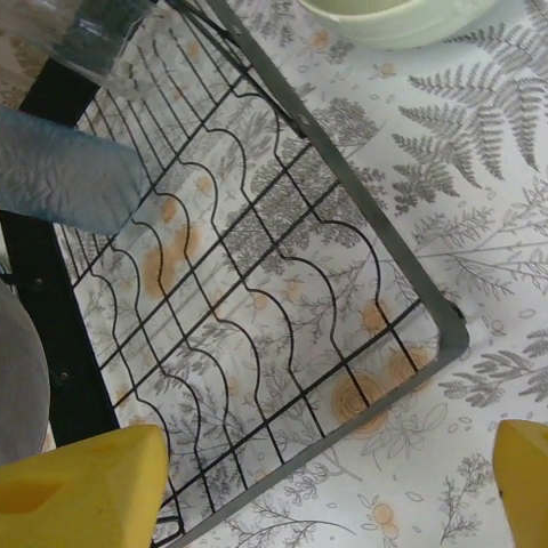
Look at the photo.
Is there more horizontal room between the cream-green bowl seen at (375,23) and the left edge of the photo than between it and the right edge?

yes

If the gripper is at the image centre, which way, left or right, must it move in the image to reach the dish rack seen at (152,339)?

left

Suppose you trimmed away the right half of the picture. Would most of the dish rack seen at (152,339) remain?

yes

